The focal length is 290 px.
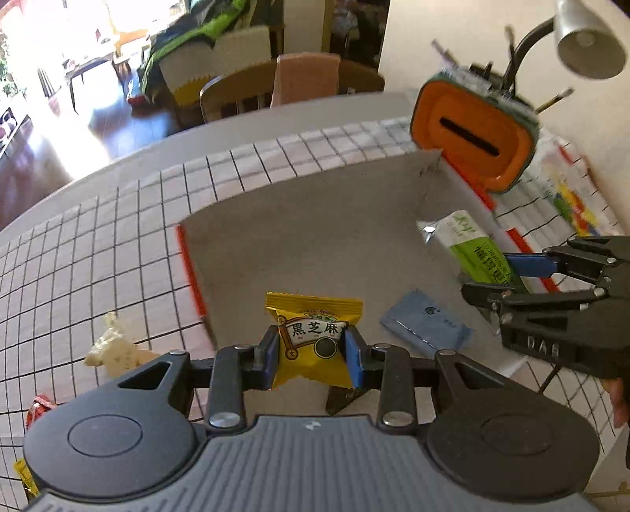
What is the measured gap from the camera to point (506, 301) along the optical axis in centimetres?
14.2

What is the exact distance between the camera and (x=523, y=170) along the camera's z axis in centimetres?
32.0

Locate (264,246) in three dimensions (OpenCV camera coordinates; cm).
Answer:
(-4.7, -1.6, 28.6)

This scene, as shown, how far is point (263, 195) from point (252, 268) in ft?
0.301

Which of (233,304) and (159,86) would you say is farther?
(159,86)

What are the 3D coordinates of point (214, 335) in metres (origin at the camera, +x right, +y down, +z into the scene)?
(-0.063, 0.047, 0.179)

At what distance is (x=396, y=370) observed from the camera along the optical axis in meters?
0.084

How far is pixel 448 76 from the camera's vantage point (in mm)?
323

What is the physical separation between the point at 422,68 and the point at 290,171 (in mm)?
792

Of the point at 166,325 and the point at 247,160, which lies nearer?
the point at 166,325

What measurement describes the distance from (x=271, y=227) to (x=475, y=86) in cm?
34.3

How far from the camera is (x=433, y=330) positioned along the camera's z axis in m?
0.262

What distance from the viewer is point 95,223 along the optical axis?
1.117 feet

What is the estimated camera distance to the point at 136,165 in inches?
15.97

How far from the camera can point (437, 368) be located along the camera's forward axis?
8.7 cm

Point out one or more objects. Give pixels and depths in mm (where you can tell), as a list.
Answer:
- lamp [587,43]
- red cardboard box [189,264]: 196 mm
- red packet [37,408]
- blue packet [425,323]: 269 mm
- yellow snack packet [313,335]: 144 mm
- pale yellow snack [114,349]: 217 mm

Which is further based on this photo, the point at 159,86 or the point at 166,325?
the point at 159,86

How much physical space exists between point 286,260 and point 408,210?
15.9 centimetres
